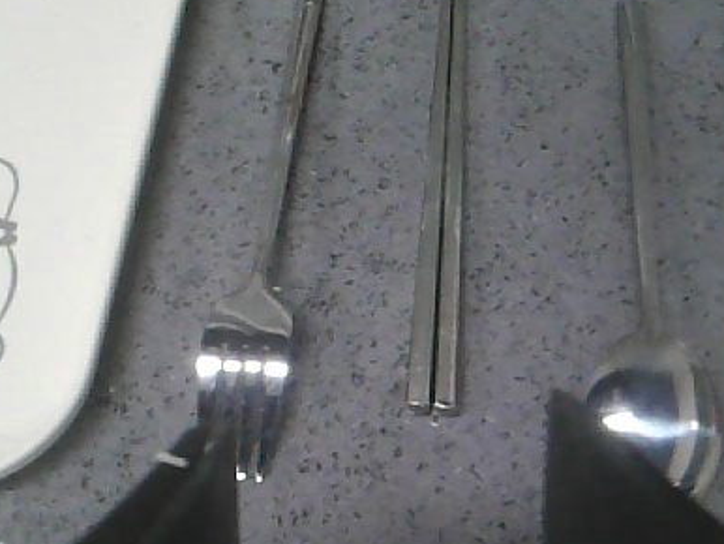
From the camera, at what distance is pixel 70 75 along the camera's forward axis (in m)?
0.31

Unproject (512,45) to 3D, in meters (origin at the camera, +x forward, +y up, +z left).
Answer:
(0.320, 0.079, -0.053)

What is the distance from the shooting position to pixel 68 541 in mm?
239

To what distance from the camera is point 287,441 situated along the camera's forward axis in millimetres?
252

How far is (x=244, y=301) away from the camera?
26.5cm

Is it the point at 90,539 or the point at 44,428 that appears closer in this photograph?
the point at 90,539

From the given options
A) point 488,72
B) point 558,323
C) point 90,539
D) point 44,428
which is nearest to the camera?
point 90,539

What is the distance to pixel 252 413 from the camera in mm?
250

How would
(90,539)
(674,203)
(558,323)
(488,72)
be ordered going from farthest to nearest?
(488,72) → (674,203) → (558,323) → (90,539)

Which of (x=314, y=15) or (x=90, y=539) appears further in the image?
(x=314, y=15)

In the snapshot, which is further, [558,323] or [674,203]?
[674,203]

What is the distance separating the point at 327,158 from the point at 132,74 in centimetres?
7.5

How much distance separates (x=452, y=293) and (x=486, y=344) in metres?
0.02

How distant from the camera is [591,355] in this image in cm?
26.3

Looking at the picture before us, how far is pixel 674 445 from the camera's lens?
9.76 inches

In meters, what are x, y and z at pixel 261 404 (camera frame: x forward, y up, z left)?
(0.251, -0.035, 0.027)

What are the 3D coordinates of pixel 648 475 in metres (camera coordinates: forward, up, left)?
(0.095, -0.021, -0.029)

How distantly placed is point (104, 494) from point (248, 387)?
0.149 ft

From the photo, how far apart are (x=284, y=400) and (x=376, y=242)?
57 mm

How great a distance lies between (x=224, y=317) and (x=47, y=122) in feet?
0.32

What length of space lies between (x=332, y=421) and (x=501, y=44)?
14.9 centimetres

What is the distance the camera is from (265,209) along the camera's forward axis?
28.7cm

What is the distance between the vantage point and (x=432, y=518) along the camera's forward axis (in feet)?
0.79
